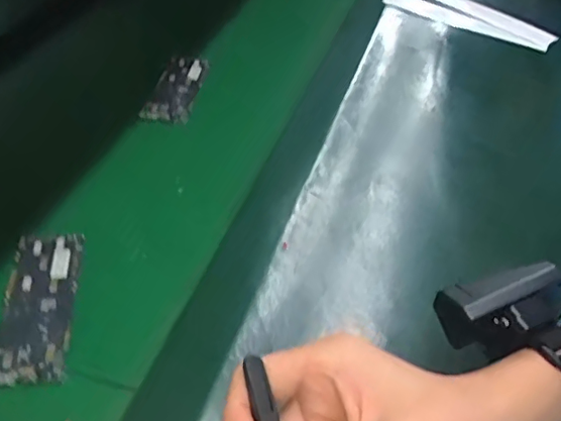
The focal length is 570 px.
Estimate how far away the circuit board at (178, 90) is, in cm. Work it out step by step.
Endpoints: (189, 57), (160, 122)
Actual size ~ 7.2 cm
Size in the image = sqrt((189 - 160)**2 + (122 - 57)**2) = 71 px
Distance from the camera = focal length * actual size / size in the image = 570 * 7.2 / 71 = 57.8 cm
